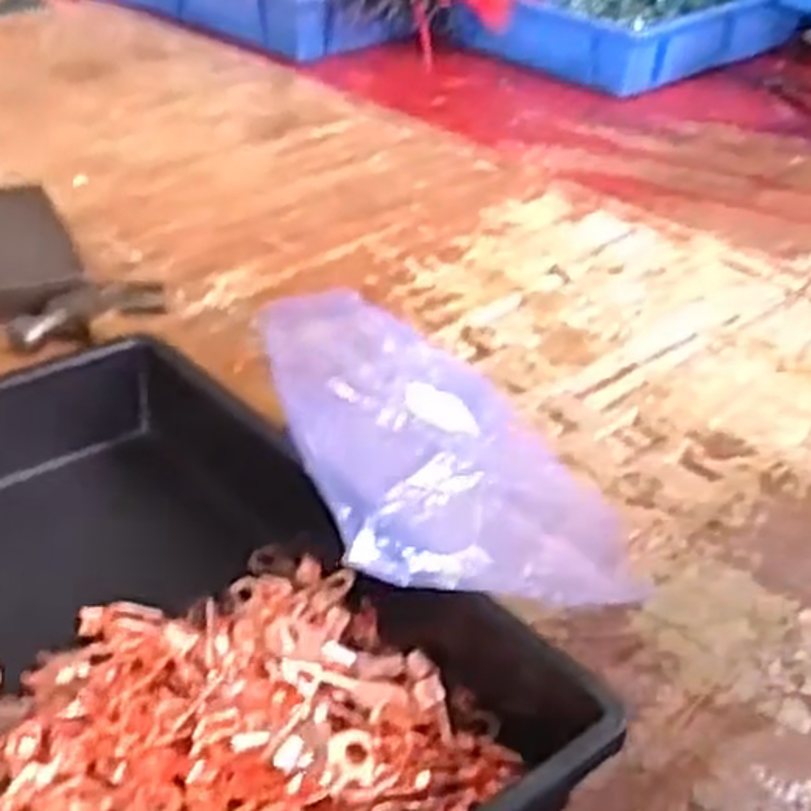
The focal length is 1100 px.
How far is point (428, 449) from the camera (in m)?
0.54
